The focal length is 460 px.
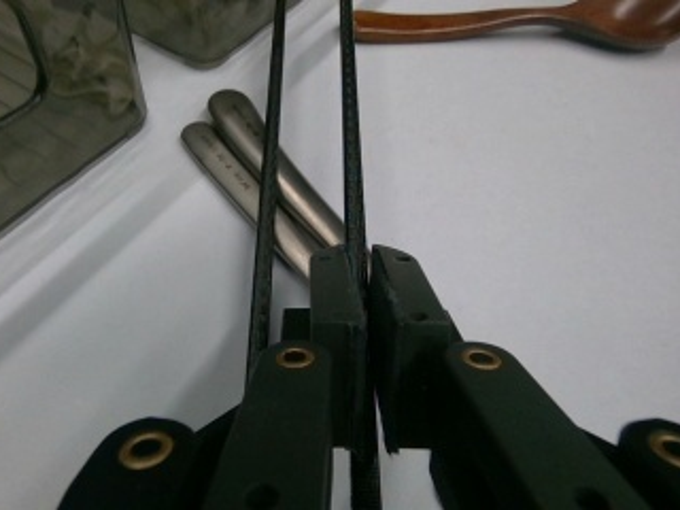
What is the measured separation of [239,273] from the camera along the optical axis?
5.36 inches

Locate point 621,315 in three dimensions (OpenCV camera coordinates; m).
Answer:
(0.087, 0.019, 0.146)

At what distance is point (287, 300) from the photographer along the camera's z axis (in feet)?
0.417

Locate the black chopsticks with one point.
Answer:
(347, 128)

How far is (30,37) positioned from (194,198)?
6.1 cm

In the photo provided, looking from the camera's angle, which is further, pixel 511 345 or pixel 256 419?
pixel 511 345

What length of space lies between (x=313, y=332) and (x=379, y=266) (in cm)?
2.6

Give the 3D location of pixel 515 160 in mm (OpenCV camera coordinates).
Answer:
(67, -36, 179)

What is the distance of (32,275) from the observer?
126 millimetres

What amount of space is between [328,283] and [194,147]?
0.093 metres

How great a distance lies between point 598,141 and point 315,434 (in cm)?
18.8

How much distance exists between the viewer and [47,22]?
0.110 m

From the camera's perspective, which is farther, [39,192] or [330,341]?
[39,192]

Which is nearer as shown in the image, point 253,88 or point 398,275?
point 398,275

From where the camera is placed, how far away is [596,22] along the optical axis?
0.226 metres

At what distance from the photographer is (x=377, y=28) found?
20.4cm

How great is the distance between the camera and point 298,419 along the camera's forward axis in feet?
0.189

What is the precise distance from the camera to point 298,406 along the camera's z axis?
6.0cm
